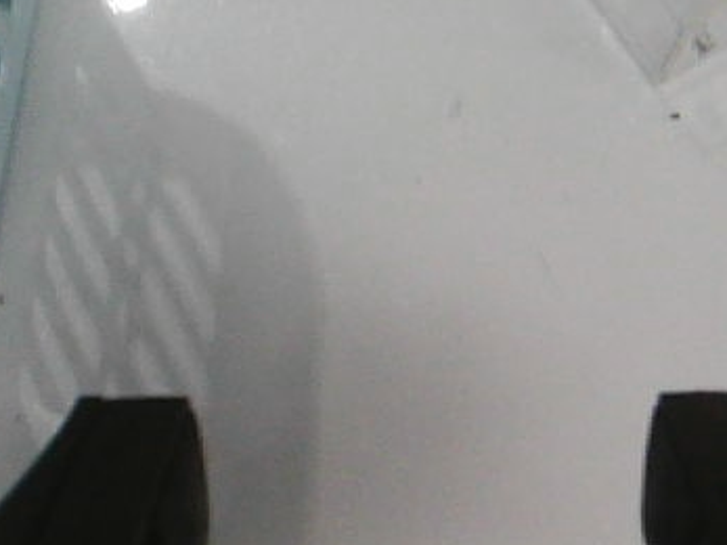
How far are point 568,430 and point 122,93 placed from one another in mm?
175

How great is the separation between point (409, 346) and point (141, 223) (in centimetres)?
9.1

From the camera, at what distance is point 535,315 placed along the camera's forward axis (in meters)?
0.313

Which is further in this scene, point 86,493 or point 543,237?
point 543,237

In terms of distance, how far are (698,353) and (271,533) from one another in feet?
0.445

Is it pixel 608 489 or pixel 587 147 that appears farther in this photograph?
pixel 587 147

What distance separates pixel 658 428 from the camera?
0.110 metres

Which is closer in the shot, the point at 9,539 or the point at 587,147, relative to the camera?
the point at 9,539

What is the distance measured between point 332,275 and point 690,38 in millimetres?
132

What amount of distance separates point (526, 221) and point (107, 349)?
0.435 ft

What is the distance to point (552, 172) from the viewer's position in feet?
1.068

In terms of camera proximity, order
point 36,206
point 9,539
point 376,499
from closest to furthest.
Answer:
point 9,539 → point 376,499 → point 36,206

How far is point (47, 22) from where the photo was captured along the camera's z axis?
1.117 feet

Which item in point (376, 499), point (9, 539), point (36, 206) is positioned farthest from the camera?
point (36, 206)

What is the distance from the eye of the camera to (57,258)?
0.318 metres

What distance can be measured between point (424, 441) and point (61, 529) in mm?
218

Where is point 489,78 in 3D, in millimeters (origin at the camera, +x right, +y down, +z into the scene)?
(41, -64, 335)

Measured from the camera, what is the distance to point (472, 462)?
0.302 m

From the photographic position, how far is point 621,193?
1.061ft

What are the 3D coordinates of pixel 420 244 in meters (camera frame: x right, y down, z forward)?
(0.018, -0.009, 0.319)

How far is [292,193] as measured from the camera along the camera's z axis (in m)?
0.324

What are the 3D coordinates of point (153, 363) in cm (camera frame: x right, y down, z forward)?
(-6.2, 2.7, 31.0)

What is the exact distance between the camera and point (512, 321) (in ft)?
1.026
